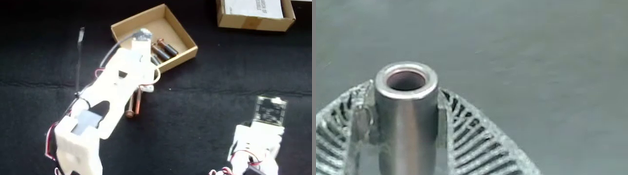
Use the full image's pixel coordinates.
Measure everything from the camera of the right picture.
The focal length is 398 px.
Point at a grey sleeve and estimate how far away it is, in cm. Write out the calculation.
Pixel: (406, 128)
Edges: (373, 123), (437, 127)
Apparent size = sqrt((437 - 373)^2 + (127 - 123)^2) = 64 px
True size ≈ 2.0 cm
Distance = focal length * true size / apparent size = 398 * 2.0 / 64 = 12.4 cm
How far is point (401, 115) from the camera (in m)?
0.119
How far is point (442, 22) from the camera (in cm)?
23.2
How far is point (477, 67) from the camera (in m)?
0.226
